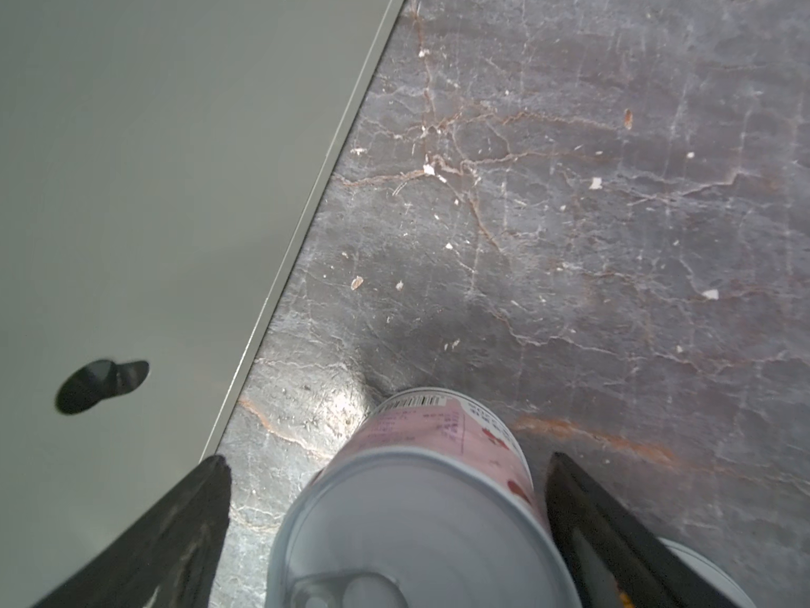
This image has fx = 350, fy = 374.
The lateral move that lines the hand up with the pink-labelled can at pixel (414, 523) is 0.007 m to the right.
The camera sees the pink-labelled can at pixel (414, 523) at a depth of 0.082 m.
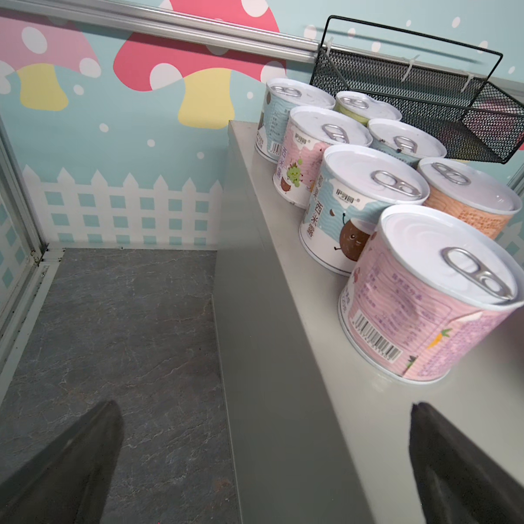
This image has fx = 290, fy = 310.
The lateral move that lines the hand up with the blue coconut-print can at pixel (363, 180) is 0.068 m to the right.
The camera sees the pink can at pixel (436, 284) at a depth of 0.125 m.
